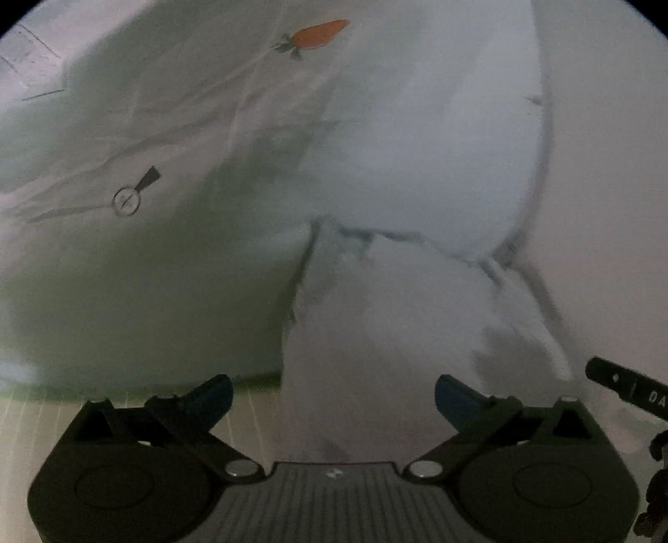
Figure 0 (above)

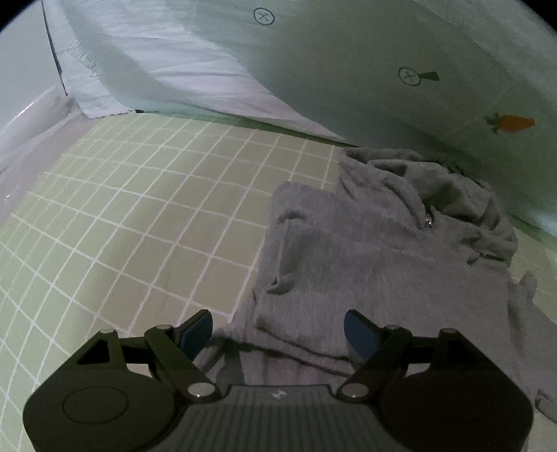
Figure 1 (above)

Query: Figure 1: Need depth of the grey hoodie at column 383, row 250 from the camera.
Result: 20.6 cm
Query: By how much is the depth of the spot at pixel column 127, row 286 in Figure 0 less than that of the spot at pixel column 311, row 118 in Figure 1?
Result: 6.7 cm
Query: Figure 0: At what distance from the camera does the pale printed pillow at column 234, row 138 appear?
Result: 23.1 cm
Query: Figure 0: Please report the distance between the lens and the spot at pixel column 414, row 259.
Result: 32.6 cm
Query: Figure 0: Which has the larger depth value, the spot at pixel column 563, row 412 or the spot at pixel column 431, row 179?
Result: the spot at pixel column 431, row 179
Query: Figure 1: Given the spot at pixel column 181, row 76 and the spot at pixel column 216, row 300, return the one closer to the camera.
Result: the spot at pixel column 216, row 300
